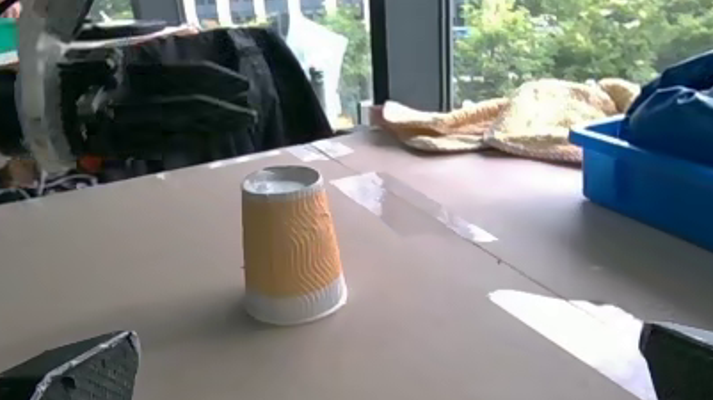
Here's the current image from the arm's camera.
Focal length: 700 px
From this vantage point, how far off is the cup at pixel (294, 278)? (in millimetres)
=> Its depth is about 440 mm.
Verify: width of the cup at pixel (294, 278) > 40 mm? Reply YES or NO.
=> YES.
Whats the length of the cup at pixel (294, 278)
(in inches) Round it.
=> I make the cup at pixel (294, 278) about 4 in.
